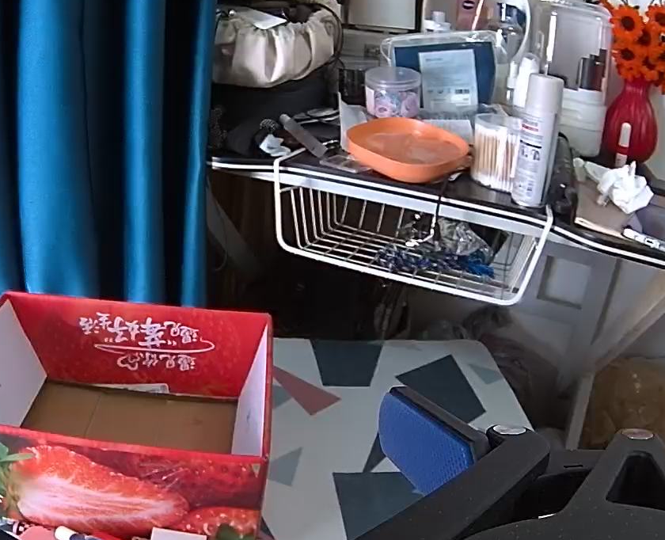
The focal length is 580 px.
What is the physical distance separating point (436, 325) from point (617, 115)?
56.3 cm

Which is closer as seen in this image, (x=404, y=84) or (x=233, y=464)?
(x=233, y=464)

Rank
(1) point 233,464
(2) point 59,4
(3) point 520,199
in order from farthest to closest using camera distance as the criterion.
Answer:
(3) point 520,199 → (2) point 59,4 → (1) point 233,464

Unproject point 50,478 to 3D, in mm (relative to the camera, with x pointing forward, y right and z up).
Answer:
(425, -223, -175)

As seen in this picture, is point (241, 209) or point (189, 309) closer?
point (189, 309)

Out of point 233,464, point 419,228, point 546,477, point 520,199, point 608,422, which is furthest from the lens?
point 608,422

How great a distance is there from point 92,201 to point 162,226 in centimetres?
9.9

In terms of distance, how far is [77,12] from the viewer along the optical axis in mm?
581

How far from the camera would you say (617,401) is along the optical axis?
1.11 m

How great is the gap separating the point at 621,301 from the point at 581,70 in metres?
0.51

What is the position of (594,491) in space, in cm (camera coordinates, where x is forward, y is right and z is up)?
(7.4, 3.8, -3.0)

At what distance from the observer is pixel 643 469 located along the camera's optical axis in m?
0.08

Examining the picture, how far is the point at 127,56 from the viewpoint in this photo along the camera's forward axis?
64.6 cm

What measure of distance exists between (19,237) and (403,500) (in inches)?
22.96

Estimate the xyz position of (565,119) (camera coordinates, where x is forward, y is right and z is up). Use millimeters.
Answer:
(962, 420, 253)

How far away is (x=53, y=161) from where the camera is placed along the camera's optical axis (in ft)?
2.13

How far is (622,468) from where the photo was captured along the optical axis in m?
0.08

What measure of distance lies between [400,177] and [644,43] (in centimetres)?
56.2

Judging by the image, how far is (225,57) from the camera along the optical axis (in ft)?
2.41

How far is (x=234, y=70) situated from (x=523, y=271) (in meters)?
0.45

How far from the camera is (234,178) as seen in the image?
3.647ft

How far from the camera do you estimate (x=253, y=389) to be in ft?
1.90

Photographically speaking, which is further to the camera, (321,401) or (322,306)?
(322,306)
